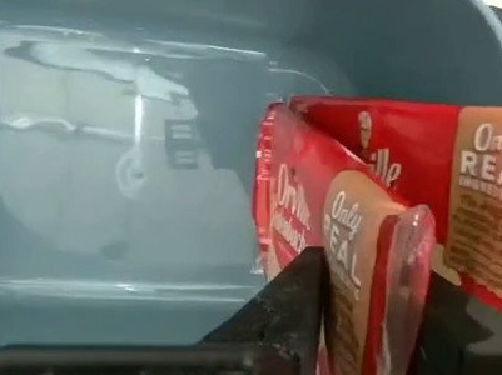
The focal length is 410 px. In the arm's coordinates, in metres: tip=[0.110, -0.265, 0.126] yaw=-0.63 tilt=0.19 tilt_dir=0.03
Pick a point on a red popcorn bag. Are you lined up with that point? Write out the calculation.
Red popcorn bag: pixel (362, 276)
Where the gripper would land: (346, 261)
Gap right in the image ~ -0.004 m
Gap up in the image ~ 0.009 m (measured in the arm's xy plane; from this camera angle, the point appears below the landing spot)
Image right, in the arm's axes = (cos(yaw), sin(yaw)) = (cos(-0.63), sin(-0.63)) = (0.808, -0.589)
Image up, in the arm's axes = (-sin(yaw), cos(yaw)) = (0.589, 0.808)
Move = gap right * image right + gap up * image up = -0.004 * (0.808, -0.589) + 0.009 * (0.589, 0.808) = (0.002, 0.010) m
Goal = tip + move = (0.110, -0.265) + (0.002, 0.010) = (0.112, -0.255) m
Length of the move = sqrt(0.002**2 + 0.010**2) = 0.010 m
Lined up (within 0.02 m)? 0.010 < 0.02, so yes
